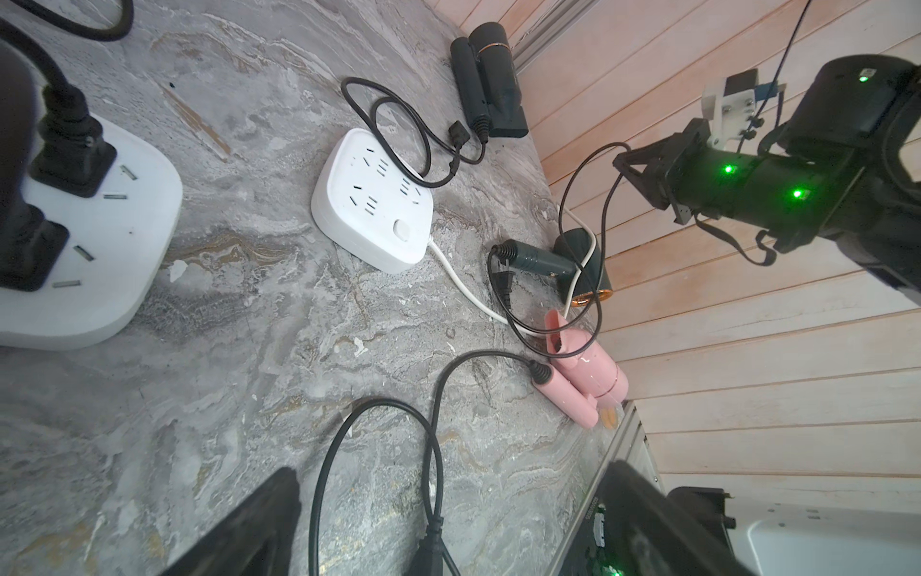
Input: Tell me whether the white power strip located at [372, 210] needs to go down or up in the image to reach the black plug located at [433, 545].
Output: Down
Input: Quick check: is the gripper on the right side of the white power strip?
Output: Yes
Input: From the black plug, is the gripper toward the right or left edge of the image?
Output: Right
